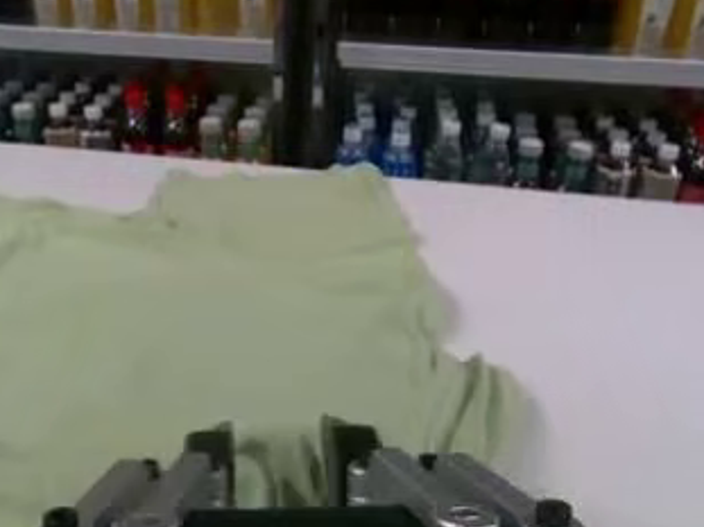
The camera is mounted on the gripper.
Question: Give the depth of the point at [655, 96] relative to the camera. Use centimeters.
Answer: 148.4 cm

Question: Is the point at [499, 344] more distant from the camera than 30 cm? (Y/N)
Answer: Y

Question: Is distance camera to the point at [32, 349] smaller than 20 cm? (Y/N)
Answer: N

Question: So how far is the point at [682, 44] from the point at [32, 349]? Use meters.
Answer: 1.169 m

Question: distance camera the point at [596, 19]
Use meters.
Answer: 1.243 m

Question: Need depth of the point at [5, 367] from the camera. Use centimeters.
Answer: 35.4 cm

